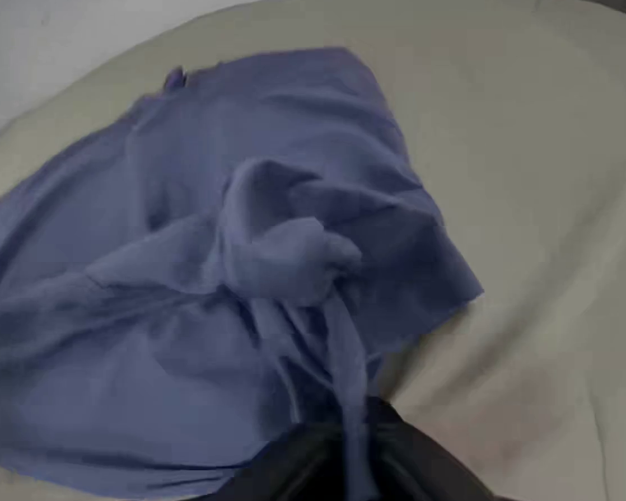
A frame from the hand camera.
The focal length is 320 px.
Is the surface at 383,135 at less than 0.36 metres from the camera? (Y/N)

Y

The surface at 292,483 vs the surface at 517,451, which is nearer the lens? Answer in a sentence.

The surface at 292,483 and the surface at 517,451 differ in depth, and the closer of them is the surface at 292,483.

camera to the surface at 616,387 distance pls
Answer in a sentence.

The surface at 616,387 has a depth from the camera of 0.084 metres.

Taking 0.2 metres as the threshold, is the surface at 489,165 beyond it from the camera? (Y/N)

N

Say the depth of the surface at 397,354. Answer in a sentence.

Seen from the camera, the surface at 397,354 lies at a depth of 0.119 metres.

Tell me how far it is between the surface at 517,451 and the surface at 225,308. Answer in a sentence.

The real-world distance between the surface at 517,451 and the surface at 225,308 is approximately 0.144 metres.

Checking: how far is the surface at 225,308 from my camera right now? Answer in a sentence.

The camera's distance to the surface at 225,308 comes out to 0.153 metres.

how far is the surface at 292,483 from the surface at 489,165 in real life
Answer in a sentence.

distance from the surface at 489,165 to the surface at 292,483 is roughly 0.180 metres

